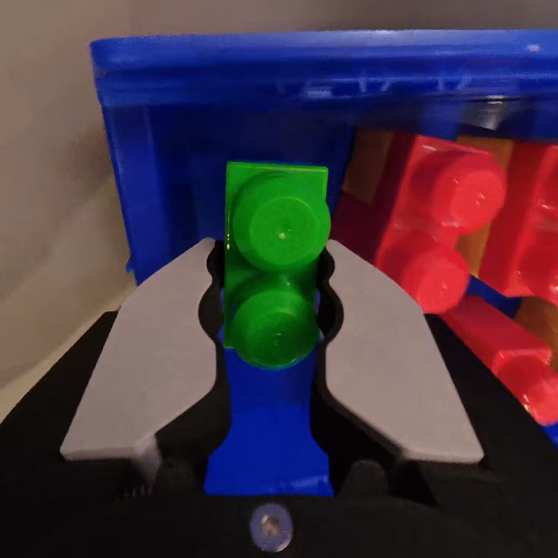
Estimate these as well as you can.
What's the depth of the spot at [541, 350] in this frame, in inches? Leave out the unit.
7.1
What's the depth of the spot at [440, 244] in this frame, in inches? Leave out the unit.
5.3
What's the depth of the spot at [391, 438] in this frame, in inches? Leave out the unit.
2.6
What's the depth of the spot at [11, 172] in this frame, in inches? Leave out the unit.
6.4
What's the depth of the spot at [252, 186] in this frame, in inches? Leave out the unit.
4.0
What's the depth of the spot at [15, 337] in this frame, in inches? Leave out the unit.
7.7
